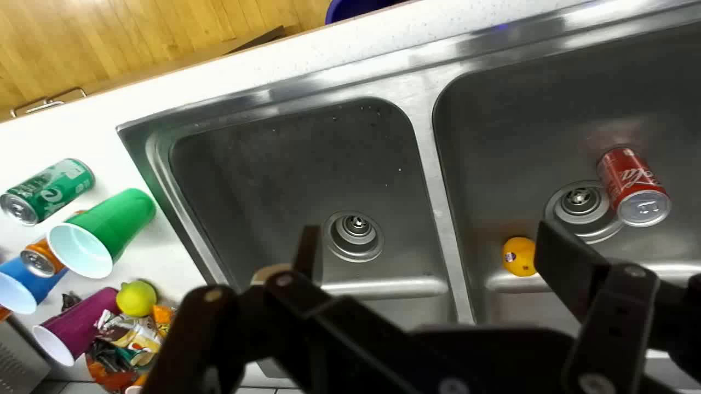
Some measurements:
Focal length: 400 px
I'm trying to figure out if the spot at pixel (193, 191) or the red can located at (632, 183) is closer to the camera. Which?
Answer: red can located at (632, 183)
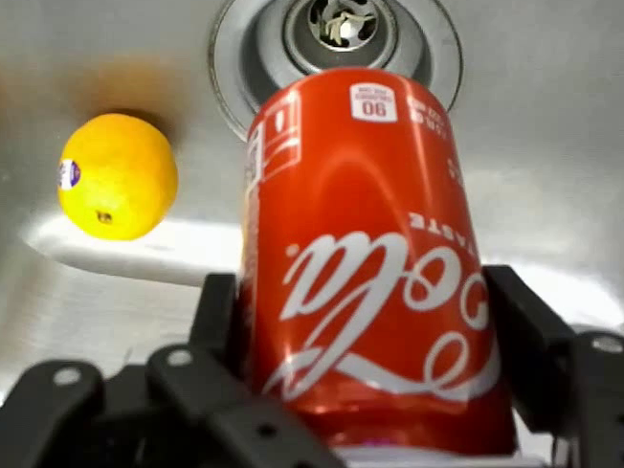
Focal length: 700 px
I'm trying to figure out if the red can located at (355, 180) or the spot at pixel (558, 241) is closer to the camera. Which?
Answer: red can located at (355, 180)
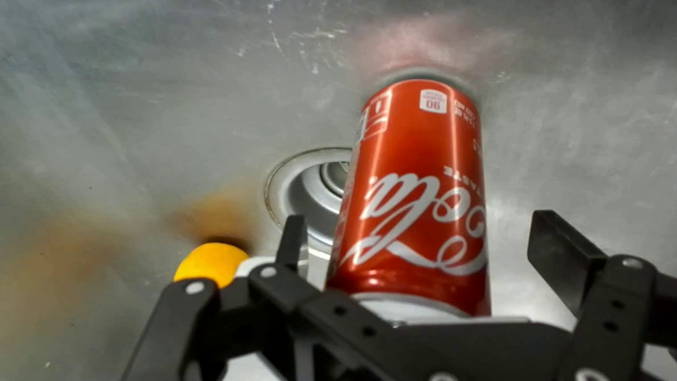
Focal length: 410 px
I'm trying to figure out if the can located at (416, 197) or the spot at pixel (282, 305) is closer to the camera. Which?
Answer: spot at pixel (282, 305)
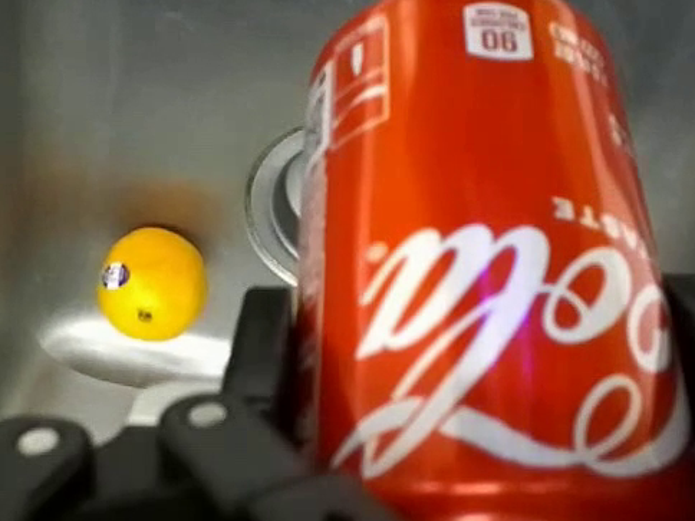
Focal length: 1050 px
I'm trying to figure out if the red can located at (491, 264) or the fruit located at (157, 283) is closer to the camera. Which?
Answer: red can
